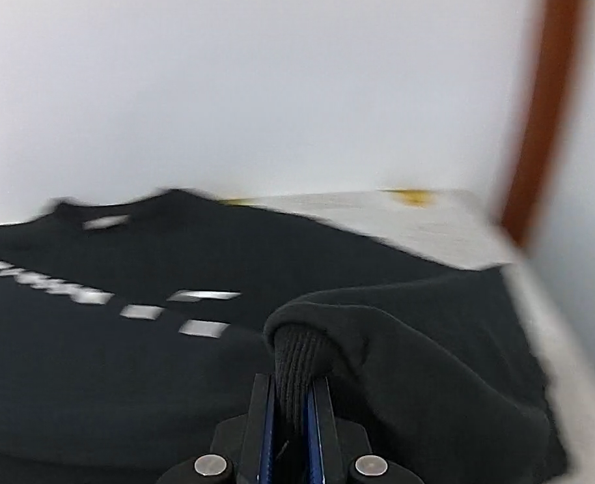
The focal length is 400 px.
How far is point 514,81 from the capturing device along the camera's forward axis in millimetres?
481

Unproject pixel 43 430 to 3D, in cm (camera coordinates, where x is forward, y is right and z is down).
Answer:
(25.4, -21.1, 15.0)

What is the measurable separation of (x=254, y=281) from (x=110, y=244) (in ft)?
0.630

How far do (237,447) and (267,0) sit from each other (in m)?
0.448

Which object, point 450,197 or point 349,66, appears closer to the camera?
point 349,66

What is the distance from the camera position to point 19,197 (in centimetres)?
47.3

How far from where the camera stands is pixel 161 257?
0.426 meters

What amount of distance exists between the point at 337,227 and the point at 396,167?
0.468 ft

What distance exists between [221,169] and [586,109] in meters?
0.489

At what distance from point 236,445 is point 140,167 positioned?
0.470m

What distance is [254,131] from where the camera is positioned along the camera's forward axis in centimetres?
48.6

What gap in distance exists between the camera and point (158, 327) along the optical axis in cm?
34.9

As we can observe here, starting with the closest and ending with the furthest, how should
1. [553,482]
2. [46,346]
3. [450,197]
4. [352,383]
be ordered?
[352,383], [553,482], [46,346], [450,197]

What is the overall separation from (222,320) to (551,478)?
0.321 m

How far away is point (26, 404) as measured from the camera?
10.70 inches

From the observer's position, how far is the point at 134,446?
25.3cm

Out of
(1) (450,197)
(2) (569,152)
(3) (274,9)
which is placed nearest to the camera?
(3) (274,9)

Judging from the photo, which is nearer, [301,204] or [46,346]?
[46,346]

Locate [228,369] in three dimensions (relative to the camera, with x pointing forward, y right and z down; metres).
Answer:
(0.313, -0.056, 0.103)

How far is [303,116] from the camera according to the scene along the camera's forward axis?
19.05 inches

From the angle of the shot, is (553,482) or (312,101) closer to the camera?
(553,482)

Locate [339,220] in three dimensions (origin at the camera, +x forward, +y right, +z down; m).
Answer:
(0.498, 0.052, -0.027)

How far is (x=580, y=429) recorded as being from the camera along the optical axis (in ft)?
0.854
